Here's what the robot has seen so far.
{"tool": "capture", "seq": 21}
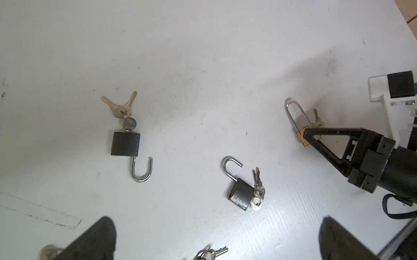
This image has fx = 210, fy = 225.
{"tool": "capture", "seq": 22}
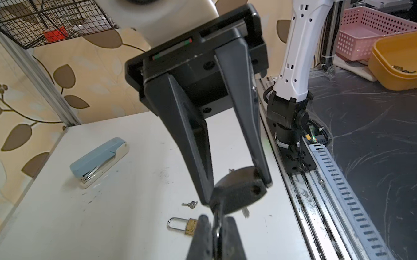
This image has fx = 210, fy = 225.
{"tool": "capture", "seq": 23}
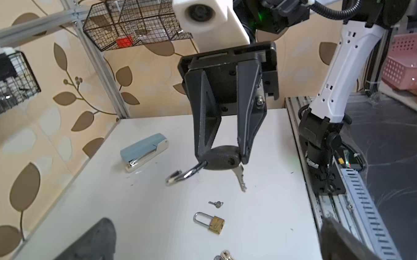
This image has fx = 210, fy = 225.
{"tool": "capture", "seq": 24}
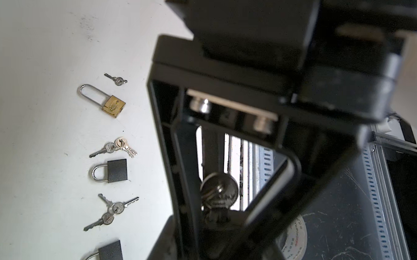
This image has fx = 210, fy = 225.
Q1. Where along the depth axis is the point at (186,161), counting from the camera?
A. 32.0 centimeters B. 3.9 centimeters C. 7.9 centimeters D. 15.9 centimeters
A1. C

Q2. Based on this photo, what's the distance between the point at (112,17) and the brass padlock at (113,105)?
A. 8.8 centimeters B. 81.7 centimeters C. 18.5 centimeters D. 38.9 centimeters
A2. C

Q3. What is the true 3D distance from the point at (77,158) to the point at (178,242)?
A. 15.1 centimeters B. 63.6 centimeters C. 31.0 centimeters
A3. C

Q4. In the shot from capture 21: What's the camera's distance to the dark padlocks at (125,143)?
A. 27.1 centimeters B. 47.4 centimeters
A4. A

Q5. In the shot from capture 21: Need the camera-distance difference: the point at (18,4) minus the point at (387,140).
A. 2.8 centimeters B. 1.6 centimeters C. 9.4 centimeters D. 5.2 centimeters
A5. D

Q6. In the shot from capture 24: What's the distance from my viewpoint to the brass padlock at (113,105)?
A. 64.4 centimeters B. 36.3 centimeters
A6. B

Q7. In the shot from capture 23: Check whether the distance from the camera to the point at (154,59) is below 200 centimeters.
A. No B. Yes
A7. B

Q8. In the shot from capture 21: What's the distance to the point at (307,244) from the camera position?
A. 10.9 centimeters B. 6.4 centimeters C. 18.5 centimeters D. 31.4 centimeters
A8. D

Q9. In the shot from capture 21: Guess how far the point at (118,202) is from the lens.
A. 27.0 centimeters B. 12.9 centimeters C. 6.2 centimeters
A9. A

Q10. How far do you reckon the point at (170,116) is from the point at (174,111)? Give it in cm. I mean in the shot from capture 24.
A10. 0.3 centimeters.

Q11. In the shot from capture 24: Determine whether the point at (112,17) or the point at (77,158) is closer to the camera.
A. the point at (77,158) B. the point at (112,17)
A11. A

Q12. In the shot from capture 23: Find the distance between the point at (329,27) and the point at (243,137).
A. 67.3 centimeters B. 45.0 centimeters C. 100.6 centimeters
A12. A

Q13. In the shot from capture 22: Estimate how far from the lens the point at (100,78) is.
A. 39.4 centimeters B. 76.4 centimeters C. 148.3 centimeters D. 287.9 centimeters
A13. B

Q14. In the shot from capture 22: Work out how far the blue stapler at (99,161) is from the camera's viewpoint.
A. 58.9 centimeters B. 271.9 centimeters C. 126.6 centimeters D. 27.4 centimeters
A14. A

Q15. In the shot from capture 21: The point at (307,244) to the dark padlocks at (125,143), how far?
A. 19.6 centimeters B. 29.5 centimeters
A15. B

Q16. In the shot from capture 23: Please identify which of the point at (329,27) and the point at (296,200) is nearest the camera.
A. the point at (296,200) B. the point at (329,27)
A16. A

